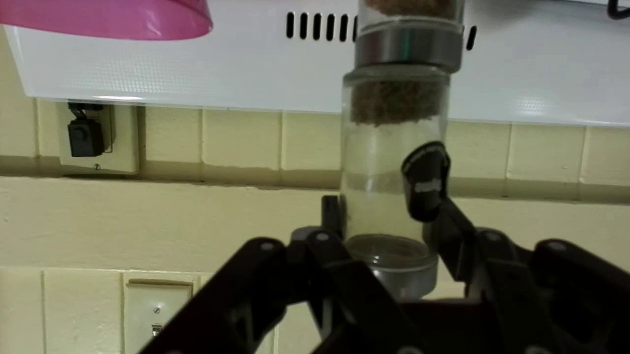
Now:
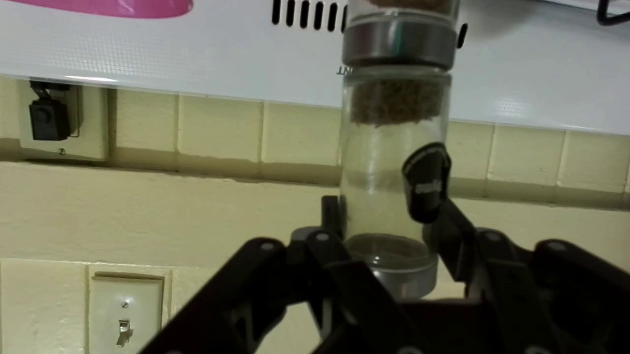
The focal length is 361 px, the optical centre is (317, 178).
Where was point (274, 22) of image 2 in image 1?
[289, 36]
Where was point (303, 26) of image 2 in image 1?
[316, 38]
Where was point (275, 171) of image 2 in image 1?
[295, 178]
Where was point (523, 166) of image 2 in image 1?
[544, 164]
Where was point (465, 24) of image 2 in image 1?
[474, 27]
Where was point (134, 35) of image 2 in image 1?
[160, 55]
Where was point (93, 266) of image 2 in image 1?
[127, 274]
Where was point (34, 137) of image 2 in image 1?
[72, 155]
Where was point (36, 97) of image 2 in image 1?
[74, 117]
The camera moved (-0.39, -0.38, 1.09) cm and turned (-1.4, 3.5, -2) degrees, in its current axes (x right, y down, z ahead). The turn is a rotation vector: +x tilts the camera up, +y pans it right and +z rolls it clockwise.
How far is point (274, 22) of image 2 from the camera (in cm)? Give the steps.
In image 1: (289, 36)
Lens distortion: small
Corrected for the turn = (289, 36) rotated by (1.4, -3.5, 2) degrees = (272, 23)
Parallax in x = 272 − 274 = -2 px, too small to triangulate
Estimated depth ≈ 28.4 cm
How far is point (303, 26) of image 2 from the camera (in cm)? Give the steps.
In image 1: (316, 38)
Lens distortion: small
Corrected for the turn = (316, 38) rotated by (1.4, -3.5, 2) degrees = (299, 27)
Parallax in x = 299 − 303 = -4 px, too small to triangulate
Estimated depth ≈ 28.7 cm
